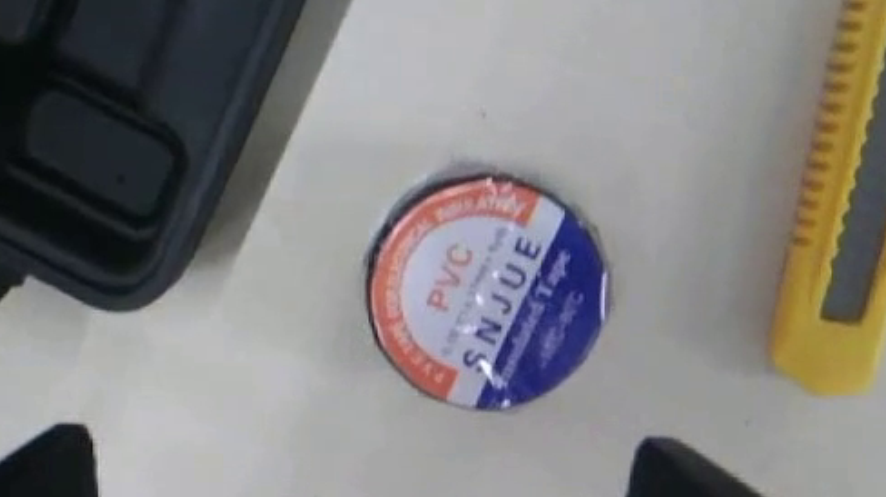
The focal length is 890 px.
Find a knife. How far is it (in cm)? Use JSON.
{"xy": [854, 162], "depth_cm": 18.6}
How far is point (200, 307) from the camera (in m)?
0.23
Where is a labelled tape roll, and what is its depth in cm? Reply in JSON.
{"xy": [489, 292], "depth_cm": 19.8}
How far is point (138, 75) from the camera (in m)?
0.19
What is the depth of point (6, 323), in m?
0.23
